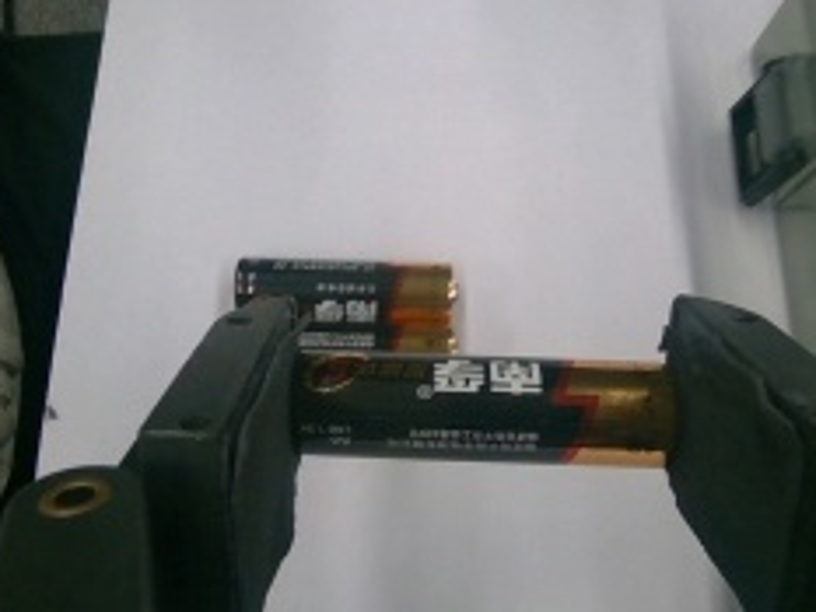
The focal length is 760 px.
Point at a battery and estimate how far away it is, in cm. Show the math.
Pixel: (383, 403)
Edge pixels: (296, 401), (673, 416)
Span in pixels = sqrt((673 - 296)^2 + (416 - 401)^2) = 377 px
Actual span ≈ 4.2 cm
Distance from the camera = focal length * actual span / span in pixels = 760 * 4.2 / 377 = 8.5 cm
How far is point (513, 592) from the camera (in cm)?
16.4
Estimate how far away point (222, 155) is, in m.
0.194
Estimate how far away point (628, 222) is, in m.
0.192
